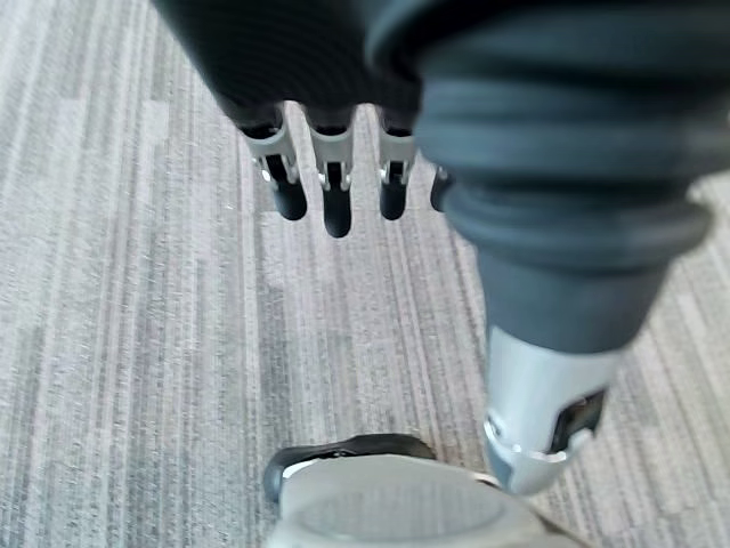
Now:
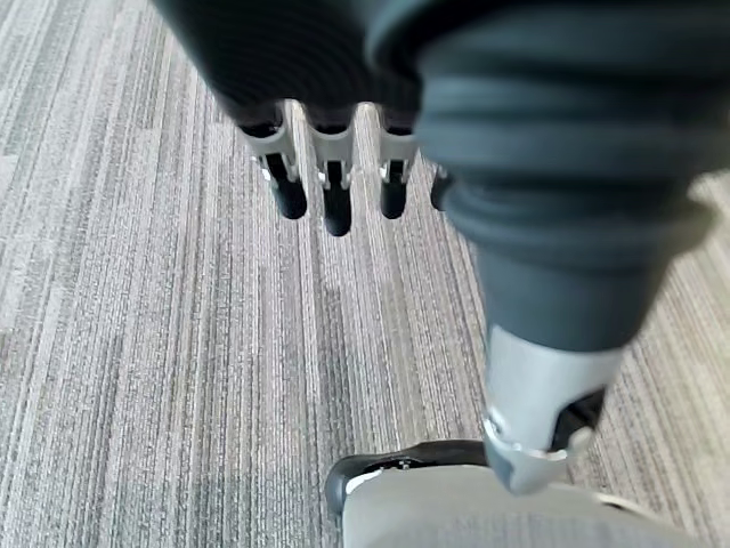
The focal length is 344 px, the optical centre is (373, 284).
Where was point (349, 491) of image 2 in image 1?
[285, 479]
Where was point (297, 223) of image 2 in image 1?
[240, 216]
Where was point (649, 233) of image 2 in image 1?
on the gripper
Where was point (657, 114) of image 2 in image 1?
on the gripper
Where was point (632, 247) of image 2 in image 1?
on the gripper
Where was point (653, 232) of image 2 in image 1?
on the gripper
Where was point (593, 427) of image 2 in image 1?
on the gripper
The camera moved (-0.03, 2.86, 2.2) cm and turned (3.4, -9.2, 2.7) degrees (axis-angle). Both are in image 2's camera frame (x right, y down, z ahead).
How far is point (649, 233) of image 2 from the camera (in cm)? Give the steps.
Match in image 1: it moves with the camera, so can't triangulate
Estimated depth ~ 5.0 cm
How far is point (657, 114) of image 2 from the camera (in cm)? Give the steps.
Match in image 1: it moves with the camera, so can't triangulate
Estimated depth ~ 4.5 cm
